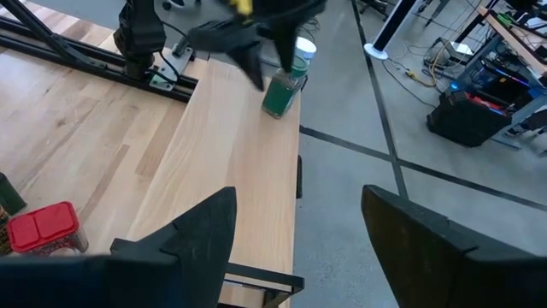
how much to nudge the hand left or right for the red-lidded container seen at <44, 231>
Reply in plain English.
The side offset from the fingertips to the red-lidded container seen at <44, 231> works out to 11.5 inches left.
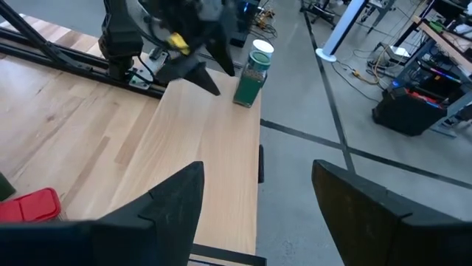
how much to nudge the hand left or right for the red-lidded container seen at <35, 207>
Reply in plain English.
The side offset from the fingertips to the red-lidded container works out to 11.4 inches left.
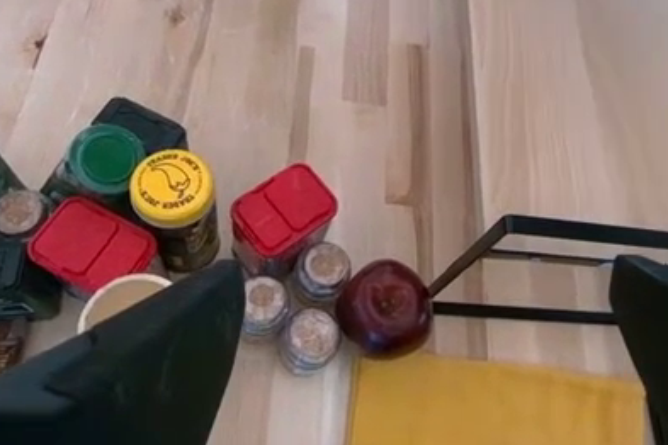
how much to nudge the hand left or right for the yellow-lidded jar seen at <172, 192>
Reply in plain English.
The side offset from the fingertips to the yellow-lidded jar seen at <172, 192> works out to 5.3 inches left.
